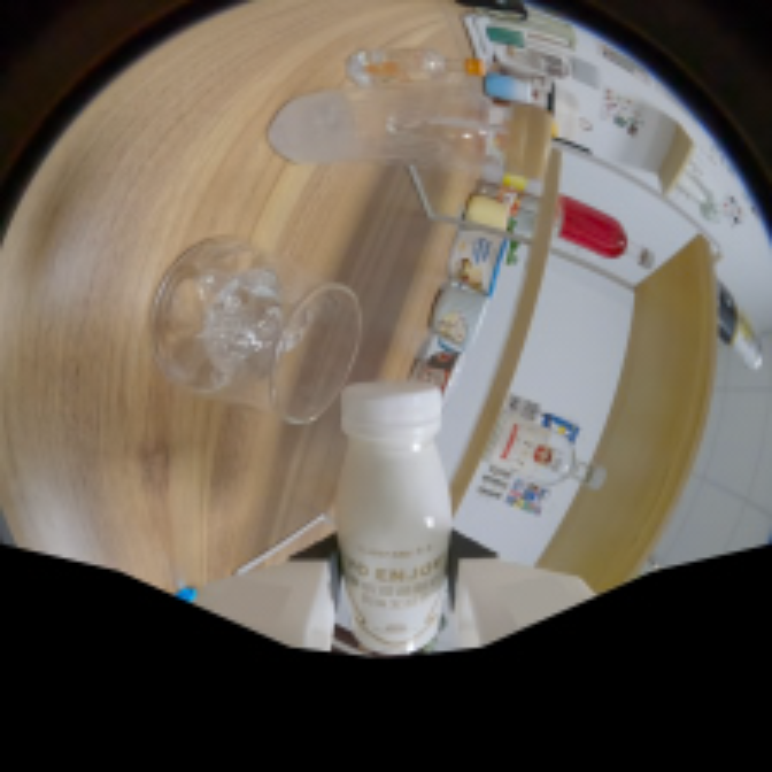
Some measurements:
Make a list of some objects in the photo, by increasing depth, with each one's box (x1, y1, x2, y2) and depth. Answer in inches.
- clear glass goblet: [152, 238, 362, 424], 3.9 in
- red bottle: [555, 196, 627, 258], 6.5 in
- clear bottle with label: [482, 407, 607, 489], 7.0 in

